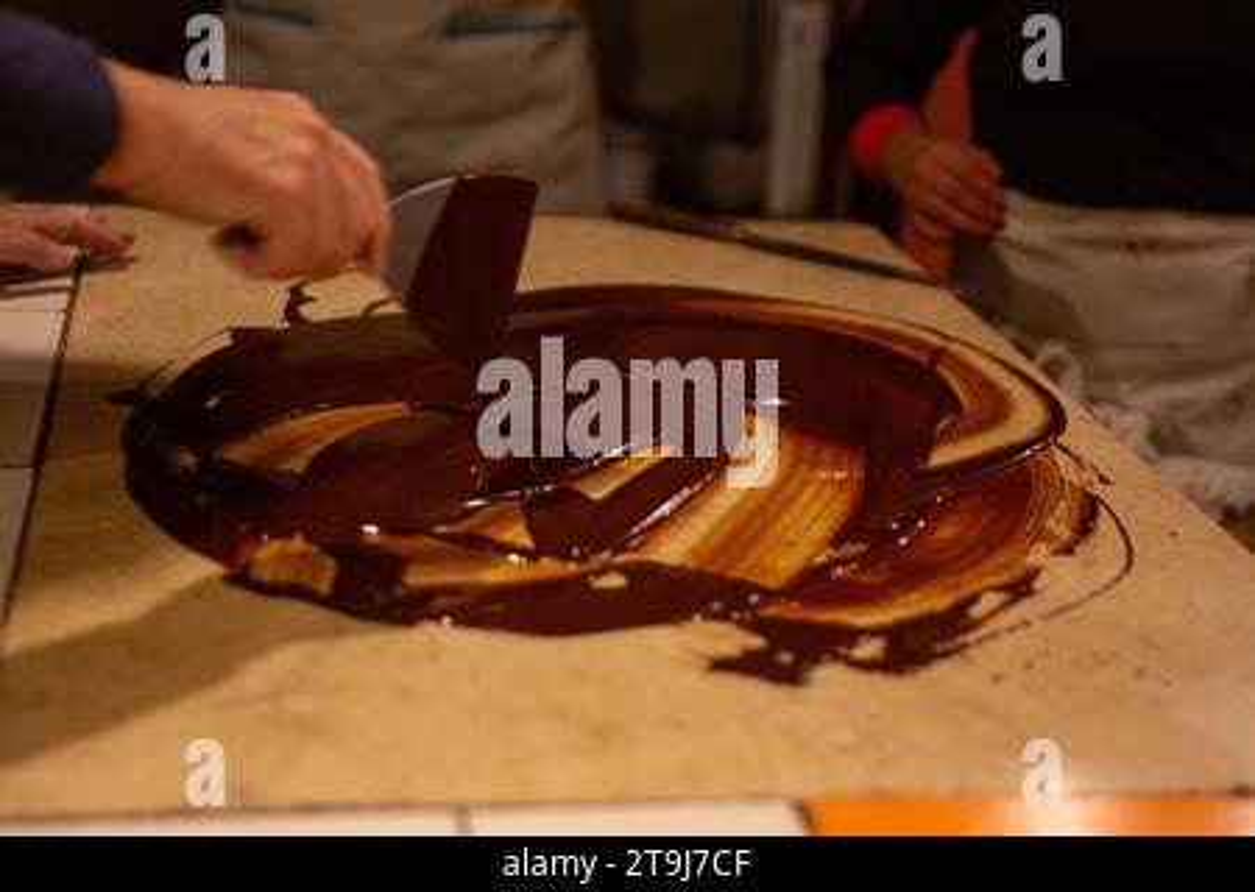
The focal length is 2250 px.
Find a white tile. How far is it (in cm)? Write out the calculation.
Location: (642, 820)
Edge pixels: (469, 820), (801, 820)
Size in the image = 801 − 469 = 332 px
Physical size ≈ 14.7 cm
Depth = focal length × physical size / size in the image = 2250 × 14.7 / 332 = 99.6 cm
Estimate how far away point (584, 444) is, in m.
1.303
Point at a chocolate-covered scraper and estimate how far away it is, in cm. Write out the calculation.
Location: (461, 257)
Edge pixels: (450, 352), (472, 177)
Size in the image = √((472 − 450)² + (352 − 177)²) = 176 px
Physical size ≈ 10.2 cm
Depth = focal length × physical size / size in the image = 2250 × 10.2 / 176 = 130.4 cm
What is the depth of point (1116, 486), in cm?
130.4
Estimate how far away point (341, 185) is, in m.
1.183
